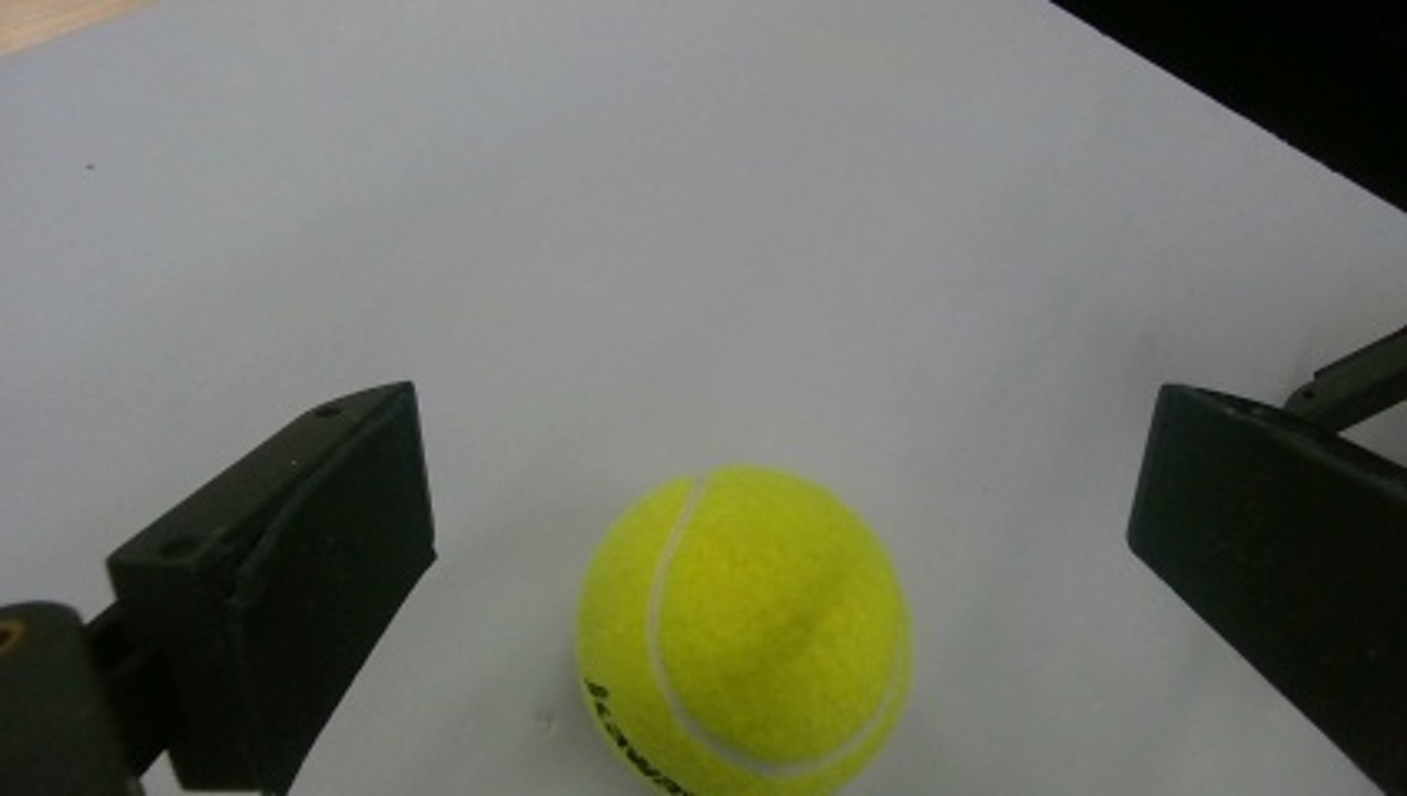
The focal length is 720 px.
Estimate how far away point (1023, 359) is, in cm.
24.6
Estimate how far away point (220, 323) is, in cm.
19.2
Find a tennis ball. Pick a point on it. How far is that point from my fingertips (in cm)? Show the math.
Where the fingertips would meet: at (768, 411), depth ≈ 11.2 cm
Tennis ball: at (741, 618), depth ≈ 11.9 cm
Ahead = object depth − fingertip depth = 11.9 − 11.2 = 0.7 cm
Right of the fingertips ≈ -0.4 cm
Down from the fingertips ≈ 3.4 cm
Distance = √(ahead² + right² + down²) = √(0.7² + (-0.4)² + 3.4²) = 3.5 cm
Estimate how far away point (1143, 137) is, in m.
0.322
